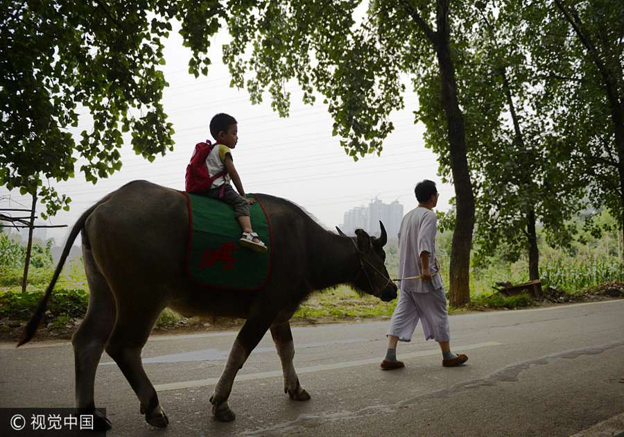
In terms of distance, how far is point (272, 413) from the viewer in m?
3.99

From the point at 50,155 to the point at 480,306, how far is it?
1059 cm

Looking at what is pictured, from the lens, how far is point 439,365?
5.92 meters

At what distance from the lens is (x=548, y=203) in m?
15.5

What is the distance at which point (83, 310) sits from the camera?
7863 mm

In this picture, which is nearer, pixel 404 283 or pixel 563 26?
pixel 404 283

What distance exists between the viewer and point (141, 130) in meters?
8.64

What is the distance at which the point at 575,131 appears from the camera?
18.5 m

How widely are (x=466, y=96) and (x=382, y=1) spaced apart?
4247mm

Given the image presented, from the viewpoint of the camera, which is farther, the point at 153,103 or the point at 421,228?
the point at 153,103

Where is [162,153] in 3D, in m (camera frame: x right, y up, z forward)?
(-2.72, 1.18, 8.82)

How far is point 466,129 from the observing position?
15.4 m

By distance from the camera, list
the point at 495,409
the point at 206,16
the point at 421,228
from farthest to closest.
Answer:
the point at 206,16 → the point at 421,228 → the point at 495,409

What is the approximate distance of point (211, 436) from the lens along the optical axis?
345 centimetres

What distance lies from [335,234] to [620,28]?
18.1 meters

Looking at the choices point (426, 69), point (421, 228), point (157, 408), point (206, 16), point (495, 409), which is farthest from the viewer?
point (426, 69)

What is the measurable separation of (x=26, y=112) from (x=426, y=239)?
6159 mm

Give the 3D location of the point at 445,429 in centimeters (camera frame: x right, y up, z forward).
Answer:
(101, -159, 367)

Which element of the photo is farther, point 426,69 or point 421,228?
point 426,69

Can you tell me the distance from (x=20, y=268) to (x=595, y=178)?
2165cm

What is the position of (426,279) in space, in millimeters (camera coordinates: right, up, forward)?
(1361, -724, 5785)

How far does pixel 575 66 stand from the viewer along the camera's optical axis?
61.7 ft

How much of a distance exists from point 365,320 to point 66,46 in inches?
294
